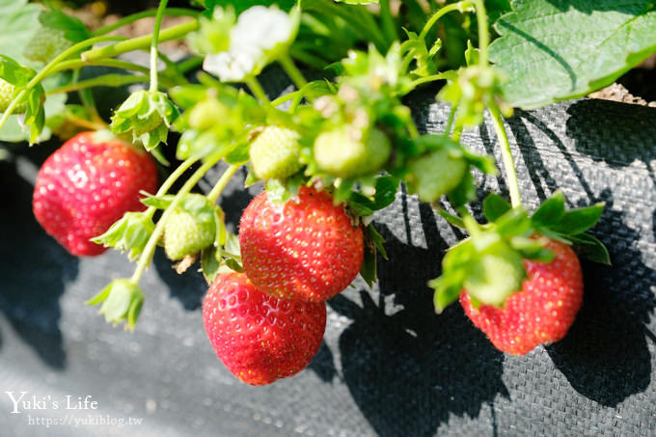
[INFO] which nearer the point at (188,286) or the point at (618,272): The point at (618,272)
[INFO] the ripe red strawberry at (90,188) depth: 11 in
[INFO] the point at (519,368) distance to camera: 10 in
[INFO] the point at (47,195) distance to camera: 12 in
